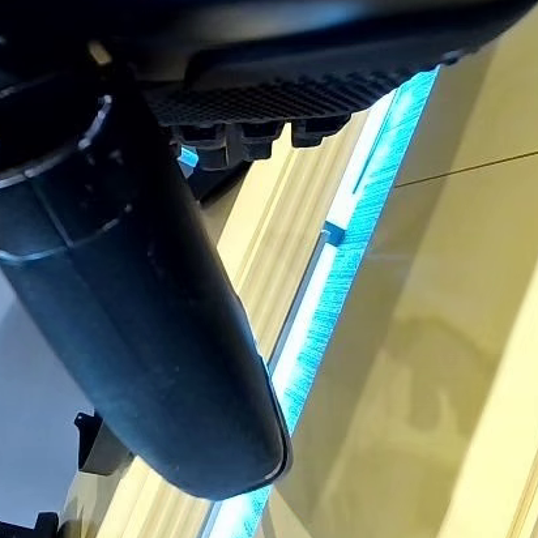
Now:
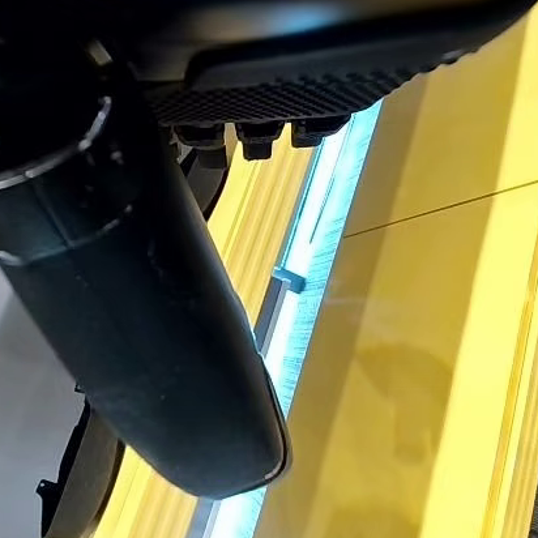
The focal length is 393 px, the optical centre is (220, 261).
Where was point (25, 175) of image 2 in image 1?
on the gripper
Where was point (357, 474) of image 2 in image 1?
[386, 433]
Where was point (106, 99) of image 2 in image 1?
on the gripper
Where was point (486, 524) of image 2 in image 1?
[523, 499]
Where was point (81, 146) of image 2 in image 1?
on the gripper
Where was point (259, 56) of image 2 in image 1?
on the gripper
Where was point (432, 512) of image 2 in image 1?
[465, 480]
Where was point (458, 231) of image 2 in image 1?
[532, 185]
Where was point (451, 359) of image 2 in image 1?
[504, 330]
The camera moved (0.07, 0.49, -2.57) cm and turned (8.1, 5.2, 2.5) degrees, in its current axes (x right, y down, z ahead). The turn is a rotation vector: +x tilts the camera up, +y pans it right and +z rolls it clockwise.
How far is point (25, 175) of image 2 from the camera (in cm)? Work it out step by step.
Match in image 1: it moves with the camera, so can't triangulate
Estimated depth ≈ 4.8 cm
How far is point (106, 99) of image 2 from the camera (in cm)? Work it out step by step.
Match in image 1: it moves with the camera, so can't triangulate
Estimated depth ≈ 5.0 cm
